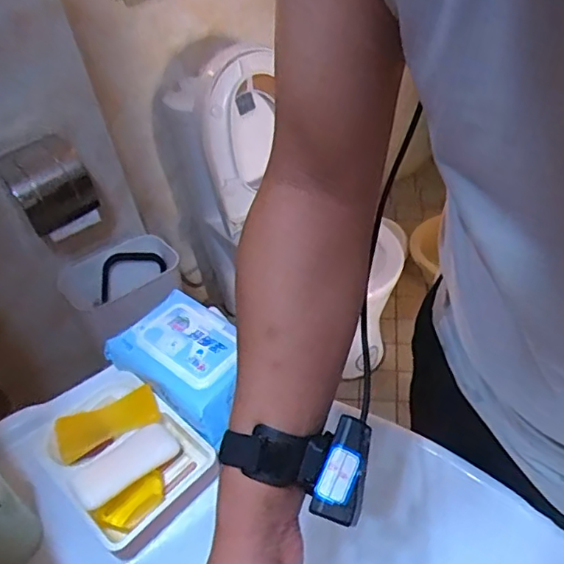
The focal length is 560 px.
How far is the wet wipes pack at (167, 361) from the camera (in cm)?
62.7
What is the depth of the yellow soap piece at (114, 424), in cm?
59.7
